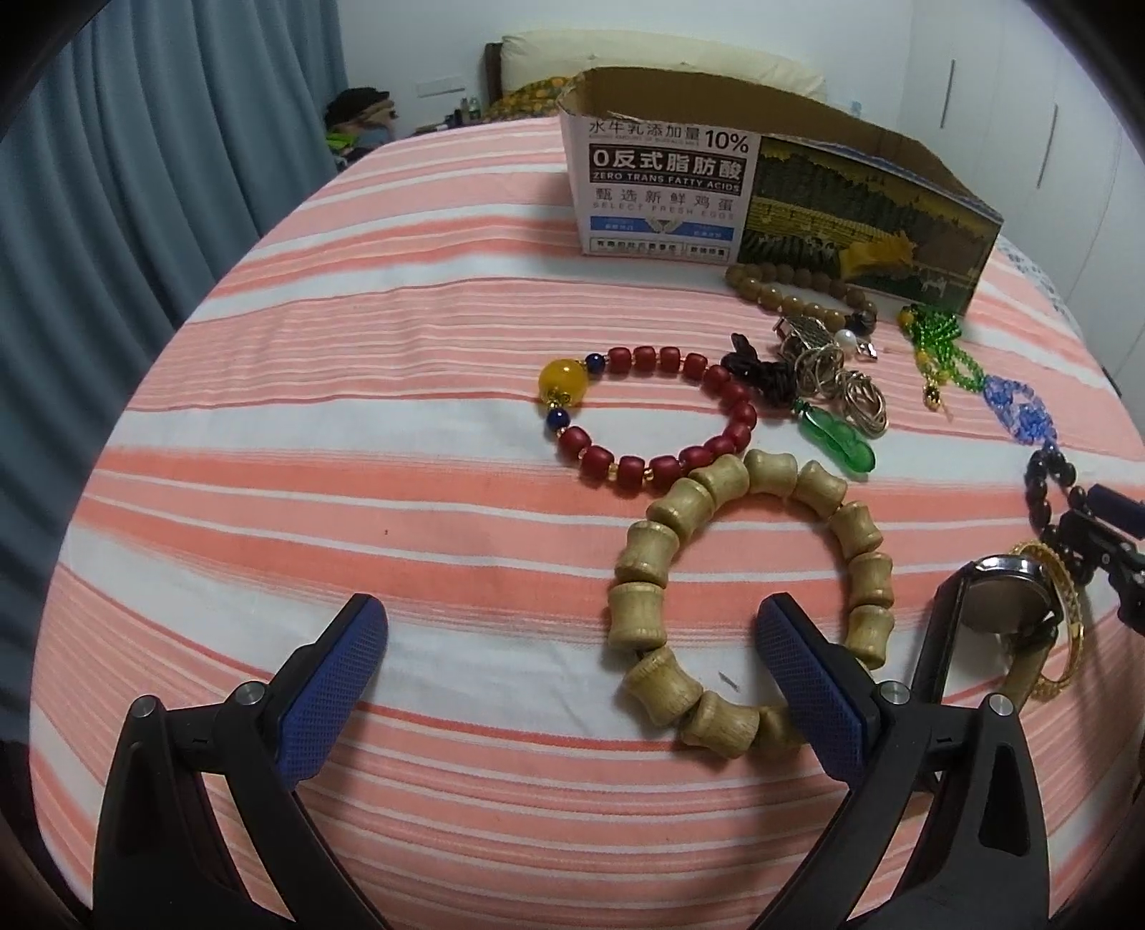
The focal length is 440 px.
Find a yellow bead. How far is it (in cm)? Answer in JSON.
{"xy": [562, 382], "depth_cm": 14.6}
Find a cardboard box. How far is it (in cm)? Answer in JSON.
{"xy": [713, 169], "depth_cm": 16.8}
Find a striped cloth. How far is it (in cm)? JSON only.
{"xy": [335, 431], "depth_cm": 15.2}
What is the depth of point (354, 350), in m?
0.180
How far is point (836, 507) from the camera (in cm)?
11.8
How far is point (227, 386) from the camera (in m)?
0.175
